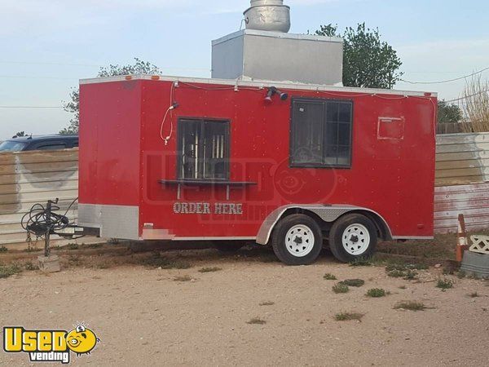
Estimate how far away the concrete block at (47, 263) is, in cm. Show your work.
Edges: (38, 265), (60, 265)
Physical span ~ 34.8 cm
Span in the image = 60 - 38 = 22 px
Focal length ~ 620 px
Distance = focal length * physical span / span in the image = 620 * 34.8 / 22 = 980.7 cm
